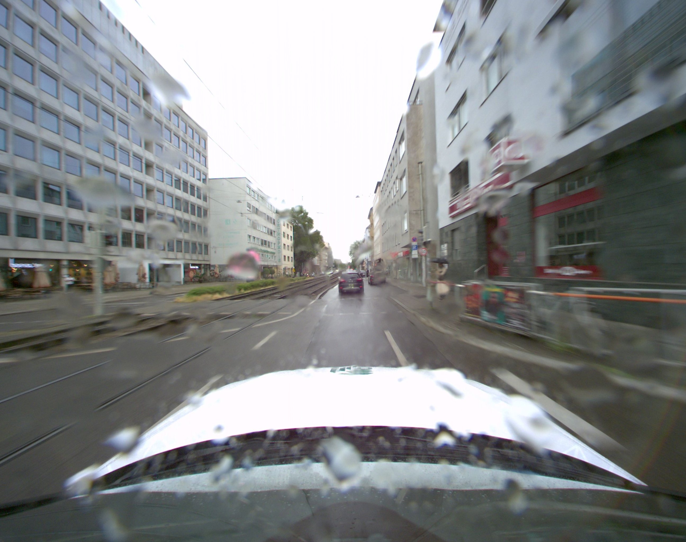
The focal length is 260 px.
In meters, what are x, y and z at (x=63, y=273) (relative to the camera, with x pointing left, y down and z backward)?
(27.13, 0.39, -24.47)

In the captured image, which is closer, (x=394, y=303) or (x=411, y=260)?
(x=394, y=303)

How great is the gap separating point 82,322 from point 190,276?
40.7 m

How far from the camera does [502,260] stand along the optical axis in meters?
11.9

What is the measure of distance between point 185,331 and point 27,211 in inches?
1107

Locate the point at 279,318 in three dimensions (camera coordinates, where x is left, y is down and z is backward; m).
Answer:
(2.19, 1.54, -8.20)

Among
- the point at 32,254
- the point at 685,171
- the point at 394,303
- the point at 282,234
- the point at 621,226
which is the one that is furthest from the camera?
the point at 282,234

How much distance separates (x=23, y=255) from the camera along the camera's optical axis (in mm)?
21397

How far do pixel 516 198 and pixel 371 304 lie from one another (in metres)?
6.62

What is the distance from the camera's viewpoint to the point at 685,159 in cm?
460

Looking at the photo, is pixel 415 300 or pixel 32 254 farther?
pixel 32 254

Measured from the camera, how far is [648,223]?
16.8ft

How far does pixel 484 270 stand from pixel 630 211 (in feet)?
22.3

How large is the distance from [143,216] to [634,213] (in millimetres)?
43890

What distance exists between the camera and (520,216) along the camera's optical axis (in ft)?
29.4

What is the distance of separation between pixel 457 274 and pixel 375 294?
4.74 metres

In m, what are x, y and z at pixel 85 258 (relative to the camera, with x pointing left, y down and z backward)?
(26.94, -1.10, -26.33)

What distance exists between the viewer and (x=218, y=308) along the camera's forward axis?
417 inches

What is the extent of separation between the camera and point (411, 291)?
15963 millimetres

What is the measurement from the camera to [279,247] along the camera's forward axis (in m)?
68.7

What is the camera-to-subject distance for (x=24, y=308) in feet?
46.3

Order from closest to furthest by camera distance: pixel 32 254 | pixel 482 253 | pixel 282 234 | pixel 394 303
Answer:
pixel 394 303 → pixel 482 253 → pixel 32 254 → pixel 282 234

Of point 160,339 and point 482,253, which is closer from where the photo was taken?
point 160,339
